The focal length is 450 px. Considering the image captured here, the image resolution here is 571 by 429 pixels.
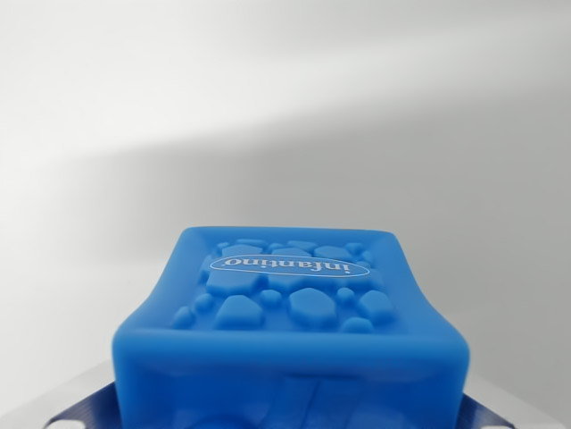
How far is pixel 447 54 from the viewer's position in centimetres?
14.0

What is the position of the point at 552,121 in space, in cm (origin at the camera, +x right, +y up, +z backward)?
(8.3, 3.0, -14.6)

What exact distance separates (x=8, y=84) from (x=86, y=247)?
0.057 m

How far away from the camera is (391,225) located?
156 millimetres

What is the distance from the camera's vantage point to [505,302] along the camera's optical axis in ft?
0.540

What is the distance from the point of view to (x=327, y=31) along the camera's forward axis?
13.8 cm

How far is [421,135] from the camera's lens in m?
0.147

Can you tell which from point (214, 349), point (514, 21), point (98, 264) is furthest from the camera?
point (98, 264)

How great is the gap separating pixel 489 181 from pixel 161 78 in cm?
11.1

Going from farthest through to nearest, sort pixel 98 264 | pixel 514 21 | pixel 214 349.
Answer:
pixel 98 264 → pixel 514 21 → pixel 214 349

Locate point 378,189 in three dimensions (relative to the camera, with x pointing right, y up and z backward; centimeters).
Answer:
(2.9, 0.9, -15.2)

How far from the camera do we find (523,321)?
167mm

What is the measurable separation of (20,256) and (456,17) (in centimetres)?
16.3

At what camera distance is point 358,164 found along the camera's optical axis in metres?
0.150

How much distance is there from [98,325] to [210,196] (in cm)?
6.6

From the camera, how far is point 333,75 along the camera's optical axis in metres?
0.142

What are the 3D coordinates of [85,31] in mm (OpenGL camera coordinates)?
(-63, 56, -138)

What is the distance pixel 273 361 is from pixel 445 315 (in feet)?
0.369

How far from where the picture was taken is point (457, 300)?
164 millimetres

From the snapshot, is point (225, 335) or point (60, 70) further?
point (60, 70)

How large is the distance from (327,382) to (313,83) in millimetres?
97

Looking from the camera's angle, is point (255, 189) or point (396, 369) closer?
point (396, 369)

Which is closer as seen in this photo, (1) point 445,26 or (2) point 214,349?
(2) point 214,349
